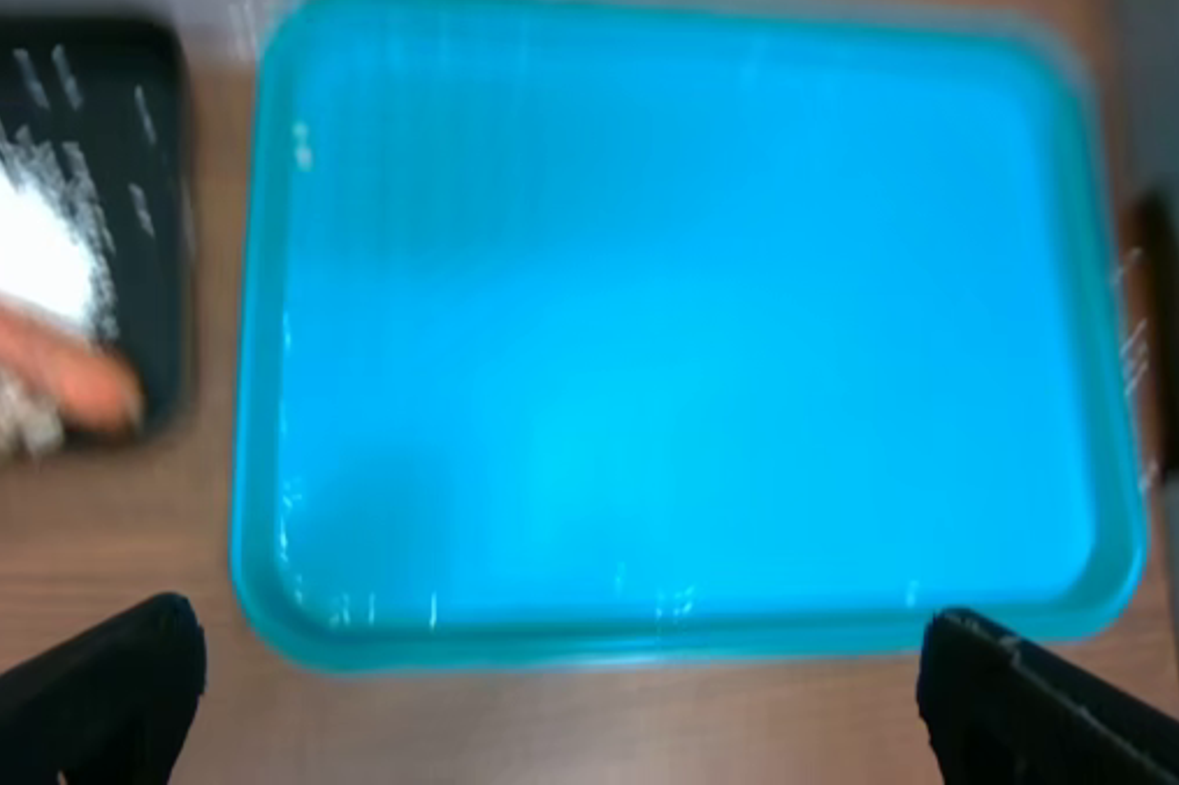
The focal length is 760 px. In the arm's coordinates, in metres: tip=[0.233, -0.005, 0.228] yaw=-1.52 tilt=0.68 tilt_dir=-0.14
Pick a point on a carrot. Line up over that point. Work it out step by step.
Carrot: pixel (63, 368)
Where the gripper would land: (478, 558)
Error right in the picture ≈ -0.161 m
Error up in the picture ≈ 0.070 m
Picture right, in the arm's axes = (cos(yaw), sin(yaw)) = (cos(-1.52), sin(-1.52)) = (0.051, -0.999)
Picture up, in the arm's axes = (-sin(yaw), cos(yaw)) = (0.999, 0.051)
Move = error right * picture right + error up * picture up = -0.161 * (0.051, -0.999) + 0.070 * (0.999, 0.051) = (0.062, 0.164) m
New position = tip + move = (0.233, -0.005) + (0.062, 0.164) = (0.295, 0.159) m
Distance to move = sqrt(0.062^2 + 0.164^2) = 0.175 m
Lined up before moving (within 0.02 m)? 0.175 >= 0.02, so no
